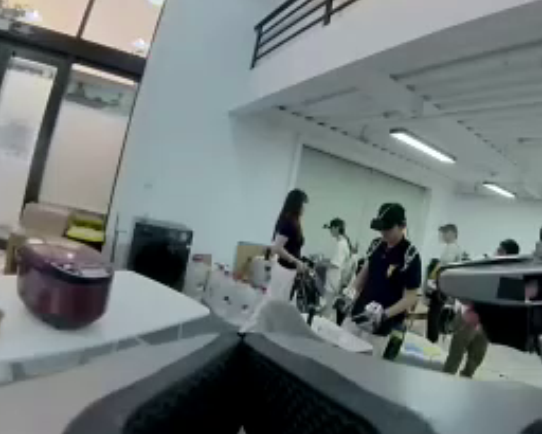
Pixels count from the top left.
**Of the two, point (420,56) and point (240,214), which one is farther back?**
point (240,214)

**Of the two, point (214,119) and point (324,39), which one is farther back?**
point (214,119)

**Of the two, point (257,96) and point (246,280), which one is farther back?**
point (246,280)

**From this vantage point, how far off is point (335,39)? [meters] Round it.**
roughly 2.4 metres

